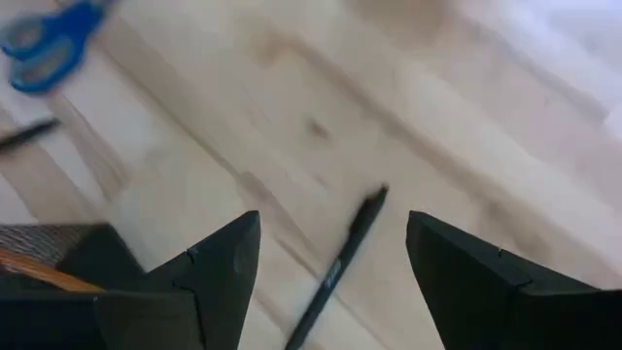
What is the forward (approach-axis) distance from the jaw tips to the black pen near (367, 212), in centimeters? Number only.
11.2

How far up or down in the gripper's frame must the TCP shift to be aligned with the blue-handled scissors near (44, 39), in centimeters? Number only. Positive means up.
6.8

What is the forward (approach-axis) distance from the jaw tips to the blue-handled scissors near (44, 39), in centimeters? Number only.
20.4

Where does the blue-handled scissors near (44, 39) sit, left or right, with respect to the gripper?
left

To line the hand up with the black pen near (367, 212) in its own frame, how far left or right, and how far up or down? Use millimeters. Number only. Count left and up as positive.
[-32, -54]

